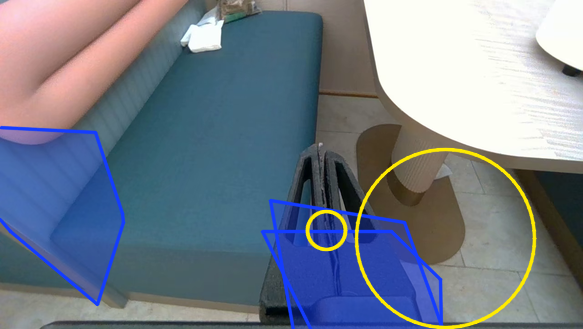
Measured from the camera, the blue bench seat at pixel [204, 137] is 792 millimeters away.
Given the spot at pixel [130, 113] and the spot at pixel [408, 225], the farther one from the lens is the spot at pixel [408, 225].
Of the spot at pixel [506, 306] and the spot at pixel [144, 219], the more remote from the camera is the spot at pixel [506, 306].
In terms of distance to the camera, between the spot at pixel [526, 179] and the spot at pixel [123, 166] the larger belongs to the spot at pixel [526, 179].
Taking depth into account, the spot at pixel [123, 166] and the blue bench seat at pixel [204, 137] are 206 millimeters apart.
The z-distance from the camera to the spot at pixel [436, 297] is 1044 millimeters.
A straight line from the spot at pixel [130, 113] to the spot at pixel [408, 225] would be 1070 millimeters long.
